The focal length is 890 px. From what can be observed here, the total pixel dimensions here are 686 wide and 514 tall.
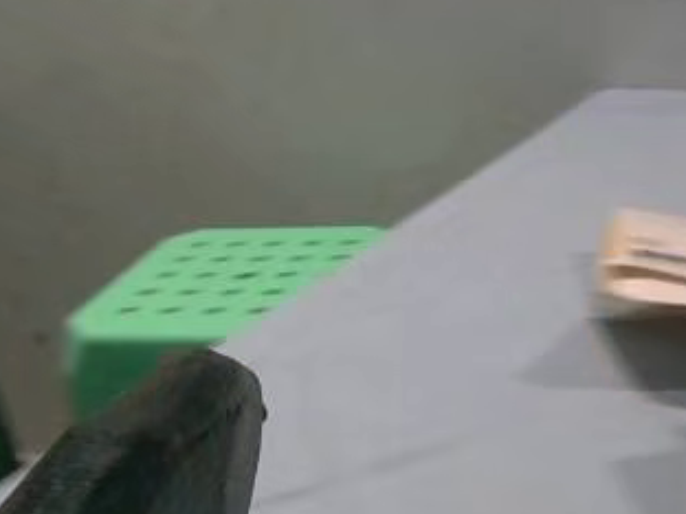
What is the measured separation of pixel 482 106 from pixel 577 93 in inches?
3.66

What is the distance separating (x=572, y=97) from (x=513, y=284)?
511 mm

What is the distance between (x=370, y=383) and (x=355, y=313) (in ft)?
0.22

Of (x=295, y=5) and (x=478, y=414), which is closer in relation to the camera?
(x=478, y=414)

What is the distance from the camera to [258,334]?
0.37 meters

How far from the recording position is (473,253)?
437 mm

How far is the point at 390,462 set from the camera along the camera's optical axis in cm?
26.8

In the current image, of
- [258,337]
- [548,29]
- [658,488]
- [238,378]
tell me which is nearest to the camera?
[238,378]

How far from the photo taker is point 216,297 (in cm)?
80.4

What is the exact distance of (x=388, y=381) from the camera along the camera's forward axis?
31.9 cm

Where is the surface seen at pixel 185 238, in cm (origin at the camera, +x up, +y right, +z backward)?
(1.6, -15.2, -92.0)

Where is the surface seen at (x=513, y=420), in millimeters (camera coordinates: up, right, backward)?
(-53, 55, -284)

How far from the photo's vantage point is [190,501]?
3.05 inches

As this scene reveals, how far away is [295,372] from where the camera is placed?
33.4 centimetres

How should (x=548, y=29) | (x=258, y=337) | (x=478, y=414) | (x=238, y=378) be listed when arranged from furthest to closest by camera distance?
(x=548, y=29) → (x=258, y=337) → (x=478, y=414) → (x=238, y=378)

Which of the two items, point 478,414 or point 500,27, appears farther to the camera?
point 500,27

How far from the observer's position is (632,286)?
0.36 m

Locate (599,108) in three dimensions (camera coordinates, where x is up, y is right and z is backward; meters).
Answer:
(0.132, 0.228, -0.788)

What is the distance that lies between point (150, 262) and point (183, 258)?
31 mm

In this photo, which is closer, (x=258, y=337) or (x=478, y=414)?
(x=478, y=414)

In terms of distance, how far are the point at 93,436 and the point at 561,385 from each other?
0.25m

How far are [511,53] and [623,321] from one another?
0.57 m

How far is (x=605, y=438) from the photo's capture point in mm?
267
